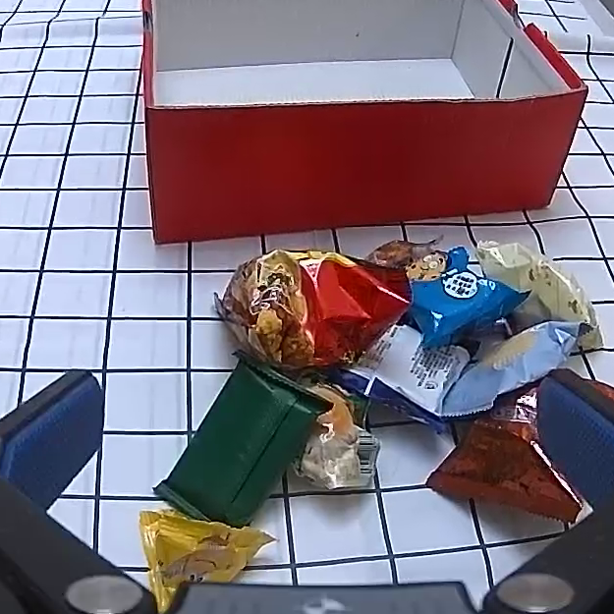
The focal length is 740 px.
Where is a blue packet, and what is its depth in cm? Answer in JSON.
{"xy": [463, 306], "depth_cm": 39.9}
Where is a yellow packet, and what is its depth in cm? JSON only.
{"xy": [197, 551], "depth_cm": 28.9}
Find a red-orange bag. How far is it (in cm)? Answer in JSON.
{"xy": [310, 306], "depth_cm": 36.9}
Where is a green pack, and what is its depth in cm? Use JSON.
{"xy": [247, 443], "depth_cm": 33.5}
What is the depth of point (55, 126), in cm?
54.7
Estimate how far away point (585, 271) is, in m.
0.483
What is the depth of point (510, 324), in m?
0.432
